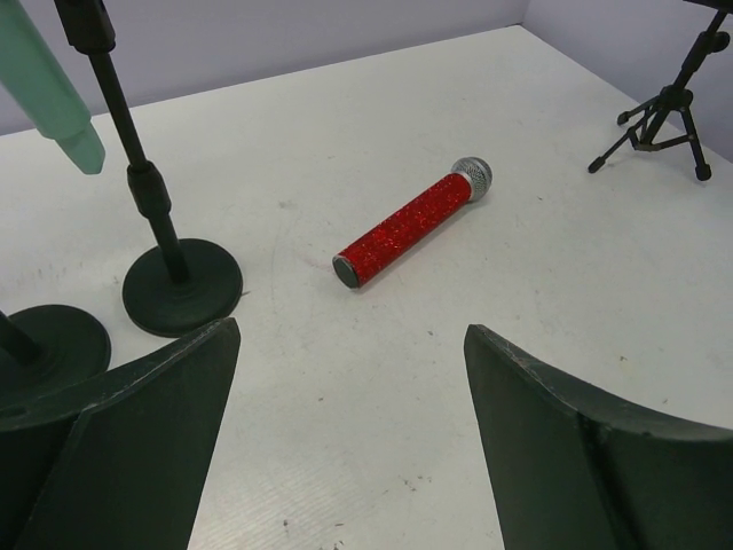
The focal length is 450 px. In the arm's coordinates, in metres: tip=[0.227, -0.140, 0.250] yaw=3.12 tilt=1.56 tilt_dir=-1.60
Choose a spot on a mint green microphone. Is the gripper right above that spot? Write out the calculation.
Mint green microphone: at (46, 86)
Where the gripper would land: (327, 500)
Gap right in the image ≈ -0.177 m
Gap up in the image ≈ 0.161 m
Image right, in the arm's axes = (cos(yaw), sin(yaw)) = (cos(3.12), sin(3.12)) = (-1.000, 0.022)
Image up, in the arm's axes = (-sin(yaw), cos(yaw)) = (-0.022, -1.000)
Move = gap right · image right + gap up · image up = -0.177 · (-1.000, 0.022) + 0.161 · (-0.022, -1.000) = (0.173, -0.165) m
Goal = tip + move = (0.227, -0.140) + (0.173, -0.165) = (0.400, -0.305) m
Distance to move = √(0.173² + (-0.165)²) = 0.239 m
Lined up (within 0.02 m)? 0.239 ≥ 0.02, so no
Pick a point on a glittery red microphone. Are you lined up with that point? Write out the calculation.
Glittery red microphone: at (412, 221)
Where the gripper would land: (327, 500)
Gap right in the image ≈ 0.072 m
Gap up in the image ≈ 0.264 m
Image right, in the arm's axes = (cos(yaw), sin(yaw)) = (cos(3.12), sin(3.12)) = (-1.000, 0.022)
Image up, in the arm's axes = (-sin(yaw), cos(yaw)) = (-0.022, -1.000)
Move = gap right · image right + gap up · image up = 0.072 · (-1.000, 0.022) + 0.264 · (-0.022, -1.000) = (-0.078, -0.262) m
Goal = tip + move = (0.227, -0.140) + (-0.078, -0.262) = (0.149, -0.402) m
Distance to move = √((-0.078)² + (-0.262)²) = 0.273 m
Lined up (within 0.02 m)? 0.273 ≥ 0.02, so no
